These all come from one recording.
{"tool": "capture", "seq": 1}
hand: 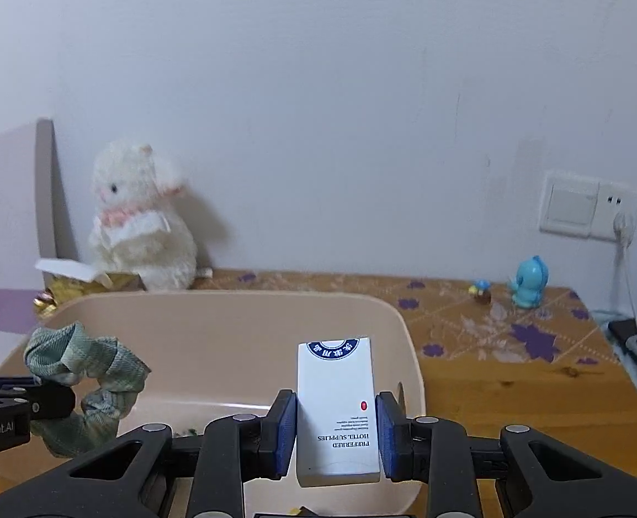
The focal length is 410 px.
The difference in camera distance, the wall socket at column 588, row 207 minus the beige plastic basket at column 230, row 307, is 18.7 cm.
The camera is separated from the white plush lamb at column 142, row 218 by 51.9 cm.
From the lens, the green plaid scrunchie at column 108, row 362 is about 19.8 cm away.
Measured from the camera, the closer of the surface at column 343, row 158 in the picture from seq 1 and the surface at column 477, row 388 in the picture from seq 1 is the surface at column 477, row 388 in the picture from seq 1.
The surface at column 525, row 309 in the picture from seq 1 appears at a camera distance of 52.0 cm.
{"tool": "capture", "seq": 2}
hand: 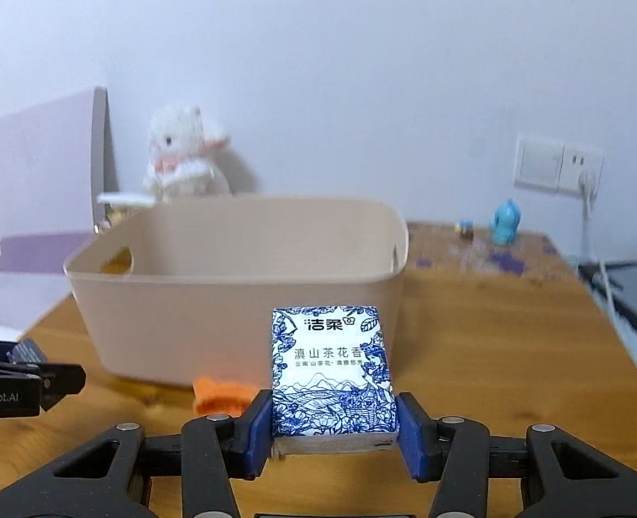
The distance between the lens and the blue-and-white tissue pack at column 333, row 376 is 13.9 cm.
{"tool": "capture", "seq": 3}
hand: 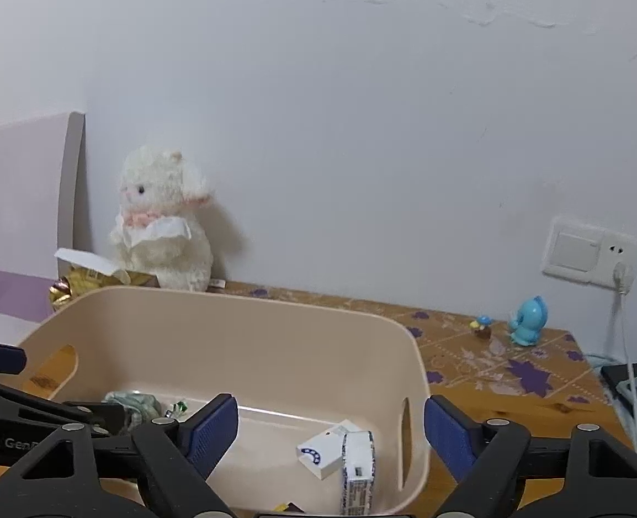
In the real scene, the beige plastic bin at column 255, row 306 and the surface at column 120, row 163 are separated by 47.5 cm, point to point.
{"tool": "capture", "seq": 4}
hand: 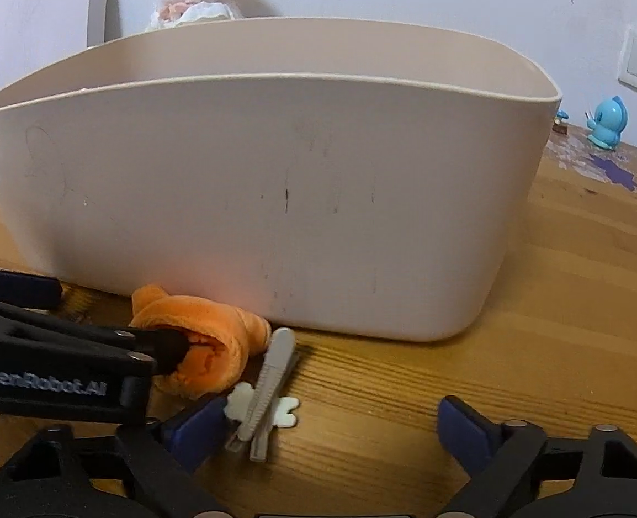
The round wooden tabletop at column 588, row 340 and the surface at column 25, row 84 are 38.3 cm apart.
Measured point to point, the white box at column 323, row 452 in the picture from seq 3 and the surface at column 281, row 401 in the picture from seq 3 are 7.4 cm apart.
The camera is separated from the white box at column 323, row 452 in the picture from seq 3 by 32.0 cm.
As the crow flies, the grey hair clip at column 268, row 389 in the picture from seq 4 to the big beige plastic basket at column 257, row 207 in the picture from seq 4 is 7.2 cm.
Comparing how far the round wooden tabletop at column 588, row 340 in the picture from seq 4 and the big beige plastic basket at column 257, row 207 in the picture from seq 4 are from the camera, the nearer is the big beige plastic basket.
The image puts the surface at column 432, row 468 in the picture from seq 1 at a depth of 7.0 cm.
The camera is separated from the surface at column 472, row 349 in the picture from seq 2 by 39.5 cm.
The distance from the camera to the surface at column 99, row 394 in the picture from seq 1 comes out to 21.1 cm.
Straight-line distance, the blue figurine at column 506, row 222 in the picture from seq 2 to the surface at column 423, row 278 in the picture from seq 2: 21.5 cm.
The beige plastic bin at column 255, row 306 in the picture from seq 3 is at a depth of 35.4 cm.
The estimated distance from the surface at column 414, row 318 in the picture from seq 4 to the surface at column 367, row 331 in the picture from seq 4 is 2.2 cm.
